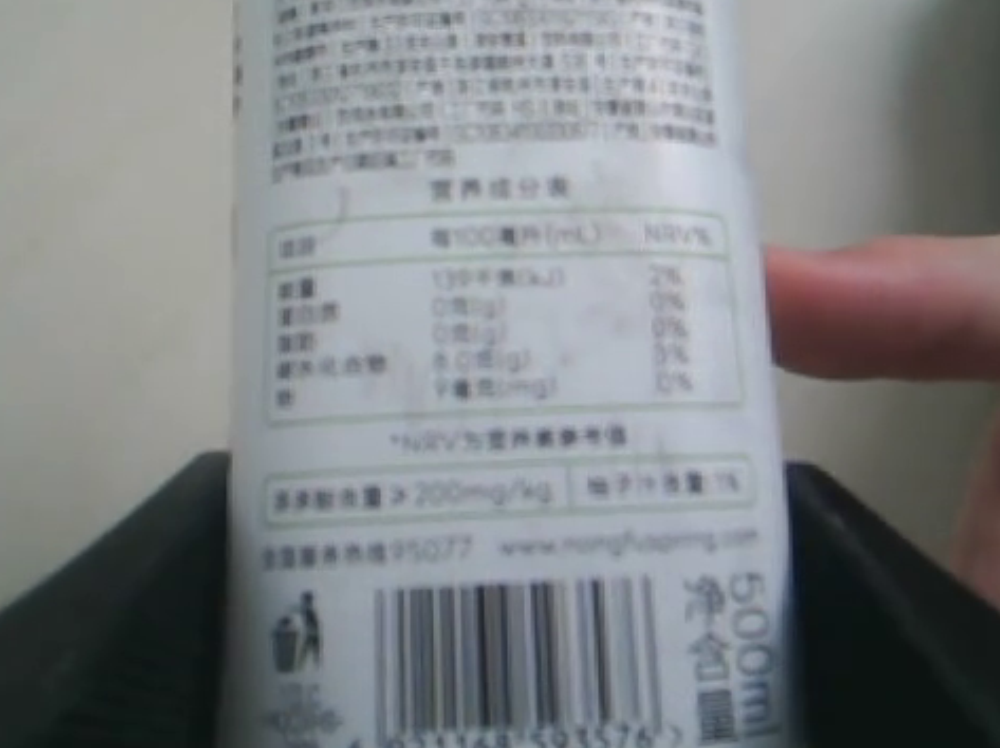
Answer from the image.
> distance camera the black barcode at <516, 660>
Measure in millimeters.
95 mm, roughly.
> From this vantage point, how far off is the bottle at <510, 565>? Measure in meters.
Around 0.097 m.
